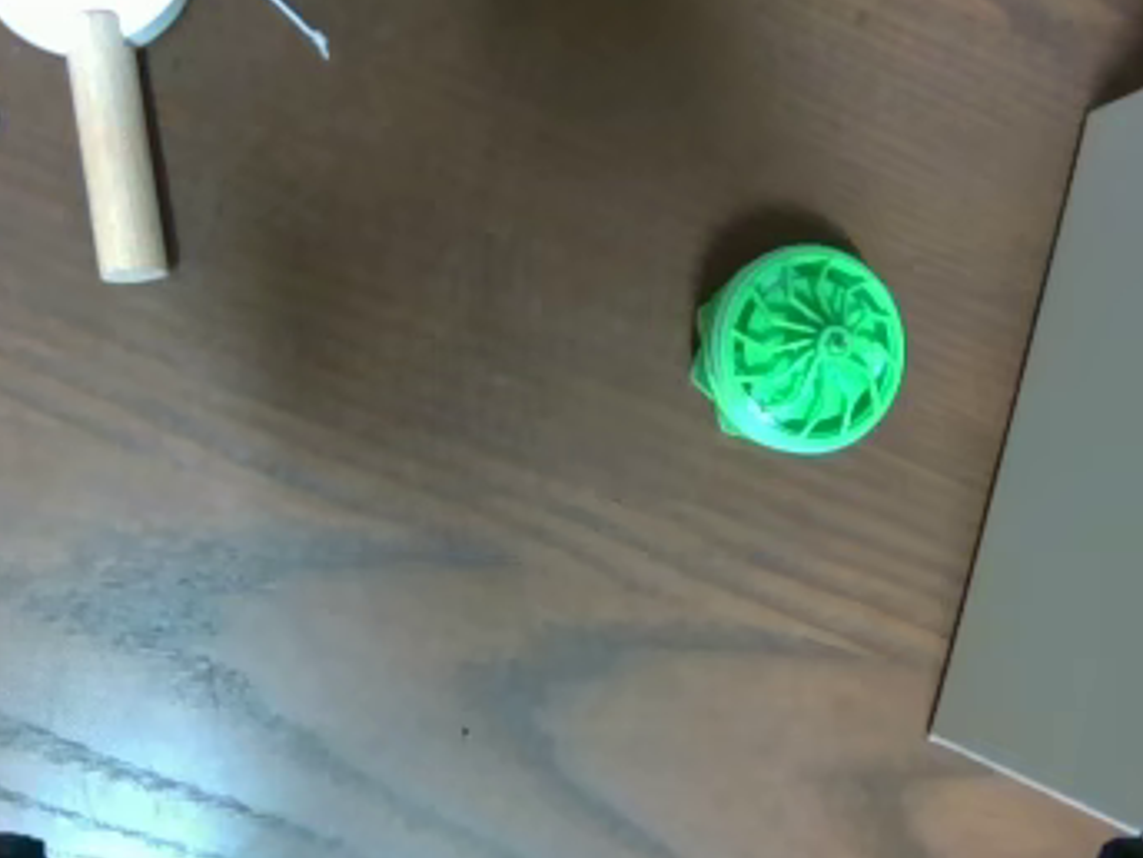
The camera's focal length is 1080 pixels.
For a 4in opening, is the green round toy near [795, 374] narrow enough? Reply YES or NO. YES
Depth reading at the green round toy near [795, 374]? 10.4in
